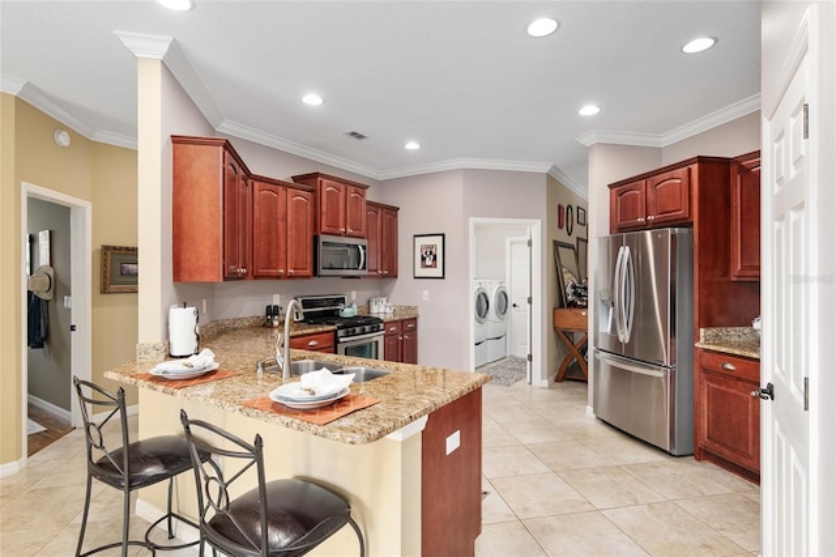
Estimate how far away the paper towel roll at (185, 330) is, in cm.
243.4
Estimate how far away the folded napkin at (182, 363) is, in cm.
203.9
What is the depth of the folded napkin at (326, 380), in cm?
159.8
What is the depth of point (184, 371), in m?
1.962
